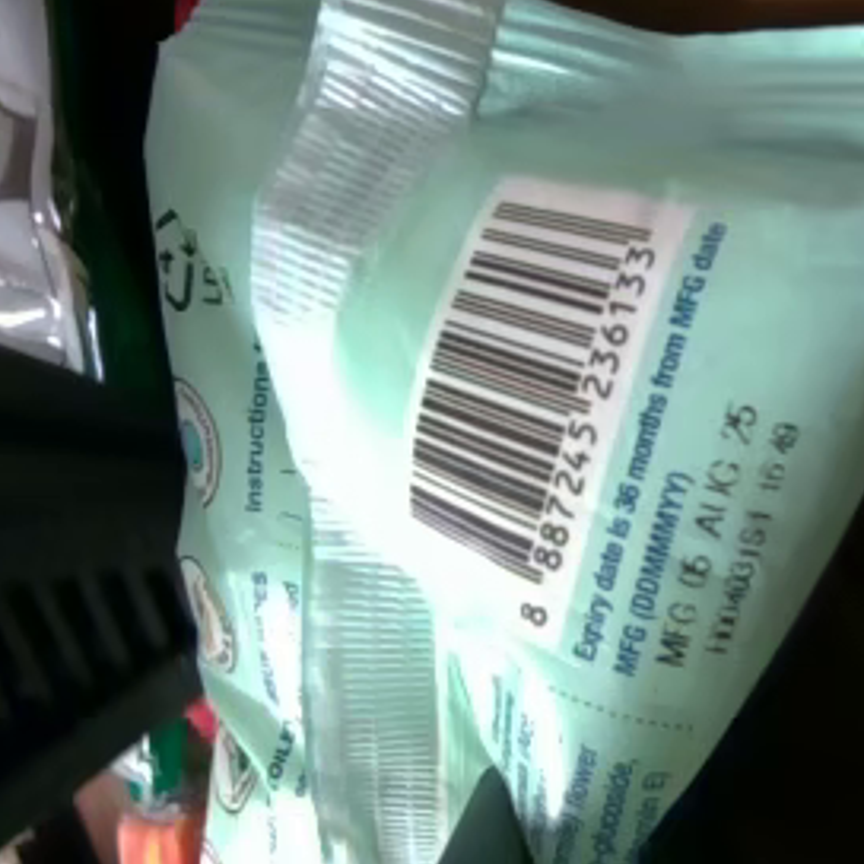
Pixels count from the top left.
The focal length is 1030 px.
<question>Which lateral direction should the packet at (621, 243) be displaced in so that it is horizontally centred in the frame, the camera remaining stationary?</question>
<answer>left</answer>
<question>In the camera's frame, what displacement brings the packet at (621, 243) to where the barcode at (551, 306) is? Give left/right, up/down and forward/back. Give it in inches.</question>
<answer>left by 0.2, down by 0.2, forward by 0.1</answer>
